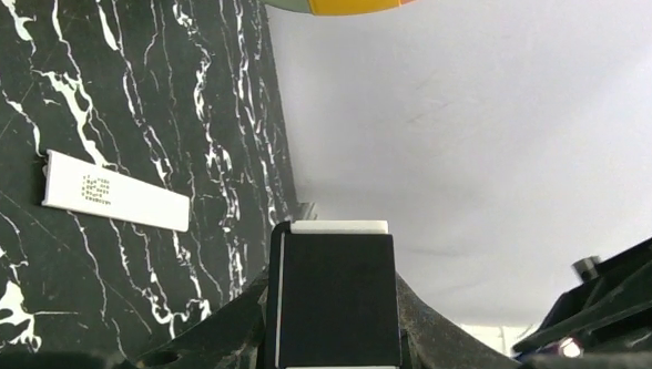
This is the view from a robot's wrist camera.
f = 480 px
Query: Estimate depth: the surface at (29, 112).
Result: 9.6 inches
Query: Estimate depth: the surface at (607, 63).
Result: 25.2 inches
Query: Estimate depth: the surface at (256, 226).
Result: 22.1 inches
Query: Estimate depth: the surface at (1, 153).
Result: 8.8 inches
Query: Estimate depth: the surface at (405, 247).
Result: 33.2 inches
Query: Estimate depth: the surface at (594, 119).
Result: 26.6 inches
